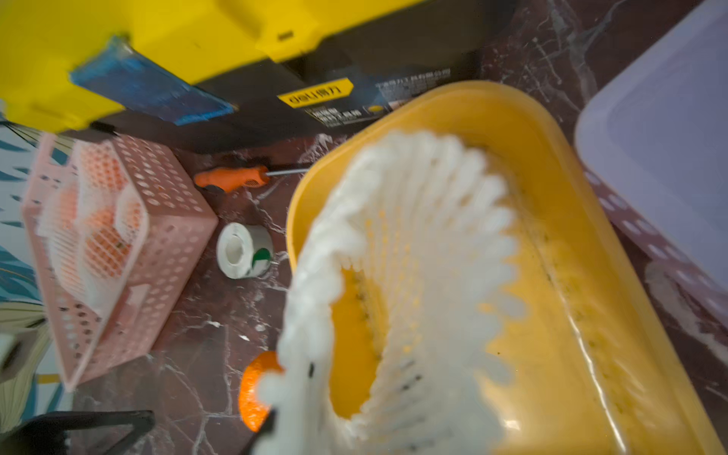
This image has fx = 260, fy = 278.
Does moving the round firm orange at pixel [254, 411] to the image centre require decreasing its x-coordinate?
no

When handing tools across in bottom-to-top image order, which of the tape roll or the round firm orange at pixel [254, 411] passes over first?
the round firm orange

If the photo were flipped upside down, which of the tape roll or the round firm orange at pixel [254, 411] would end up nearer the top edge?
the round firm orange

